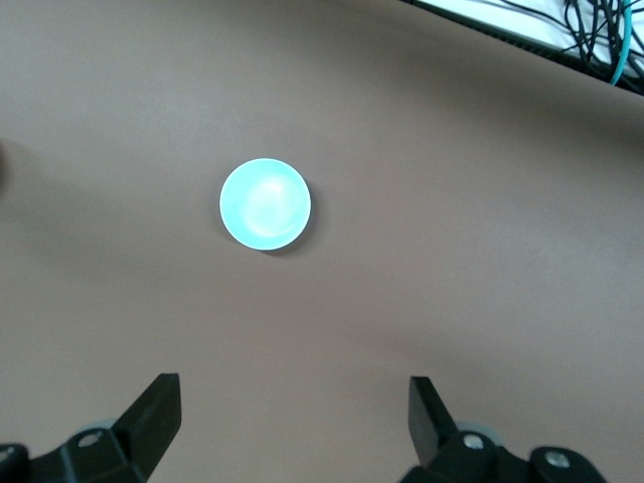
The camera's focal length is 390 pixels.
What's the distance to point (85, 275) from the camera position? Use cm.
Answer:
56.8 cm.
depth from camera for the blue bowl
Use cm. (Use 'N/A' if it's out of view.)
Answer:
54.8 cm.
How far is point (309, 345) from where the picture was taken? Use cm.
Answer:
56.3 cm.
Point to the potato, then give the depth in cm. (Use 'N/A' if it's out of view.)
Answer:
N/A
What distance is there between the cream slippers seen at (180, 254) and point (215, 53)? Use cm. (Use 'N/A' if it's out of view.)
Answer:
N/A
